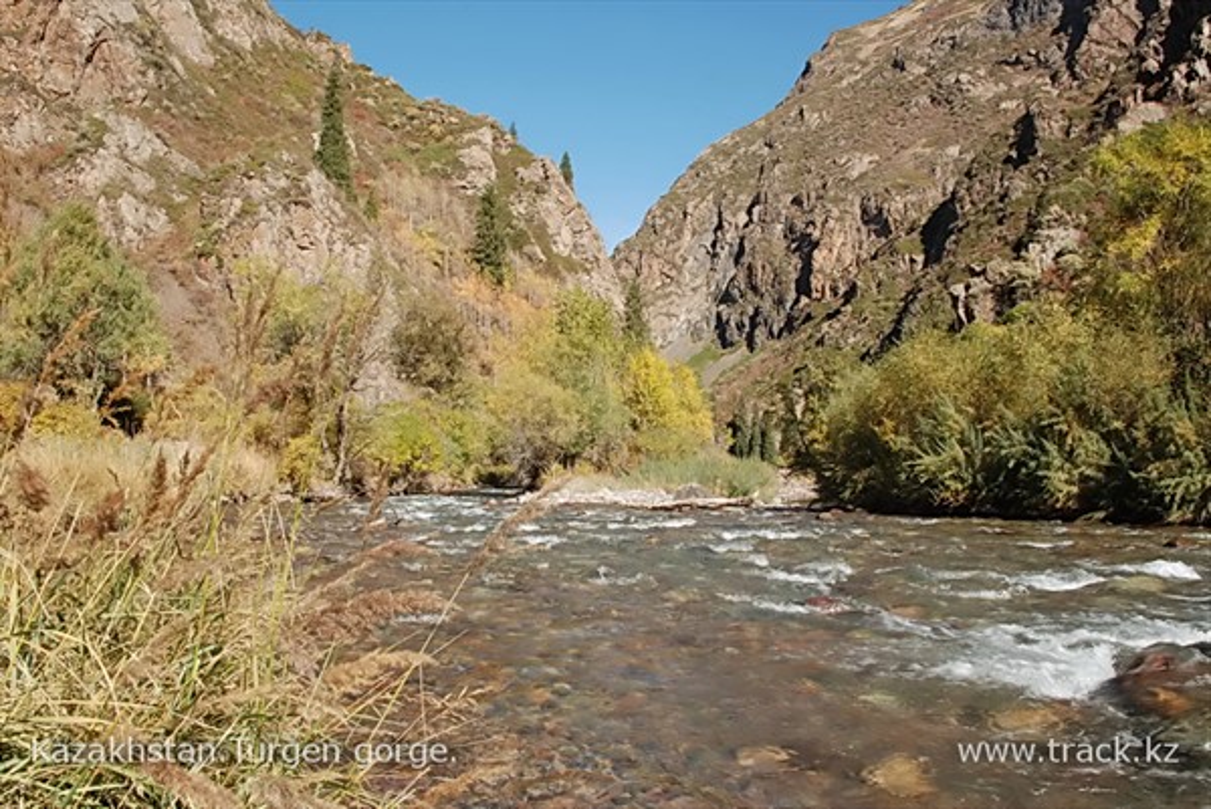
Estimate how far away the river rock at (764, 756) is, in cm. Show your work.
Opposite edges: (735, 757), (793, 756)
Actual size: about 32.4 cm
Size in pixels = sqrt((793 - 735)^2 + (757 - 756)^2) = 58 px
Focal length: about 870 px
Distance from the camera = focal length * actual size / size in pixels = 870 * 32.4 / 58 = 486.0 cm
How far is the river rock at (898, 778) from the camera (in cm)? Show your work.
Opposite edges: (861, 775), (931, 775)
Actual size: about 36.7 cm
Size in pixels = 931 - 861 = 70 px
Distance from the camera = focal length * actual size / size in pixels = 870 * 36.7 / 70 = 456.1 cm
